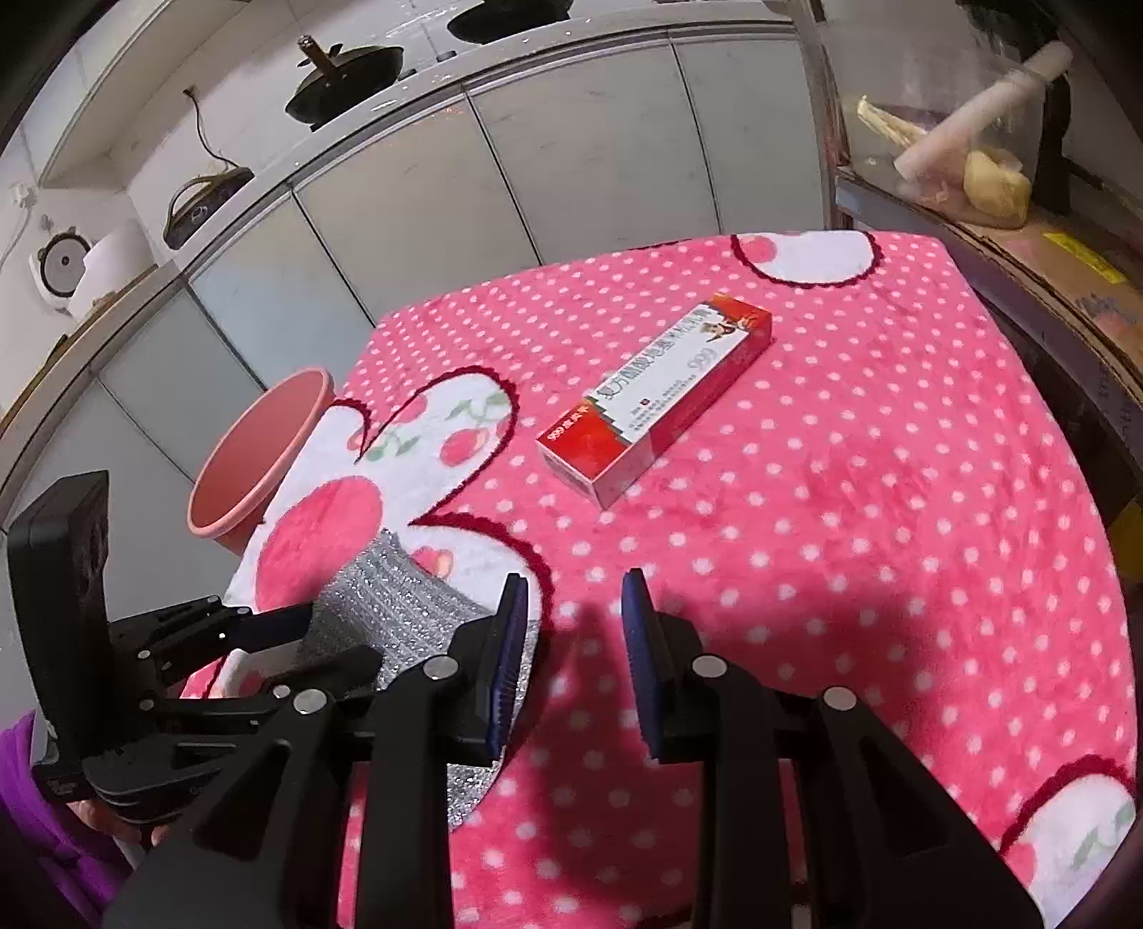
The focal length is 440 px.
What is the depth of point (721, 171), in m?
0.709
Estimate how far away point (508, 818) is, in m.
0.115
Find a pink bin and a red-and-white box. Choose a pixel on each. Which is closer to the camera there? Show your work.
Pink bin: pixel (236, 485), depth: about 41.6 cm
Red-and-white box: pixel (629, 421), depth: about 18.7 cm
Comparison: 18.7 < 41.6
Answer: red-and-white box
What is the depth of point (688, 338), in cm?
20.8
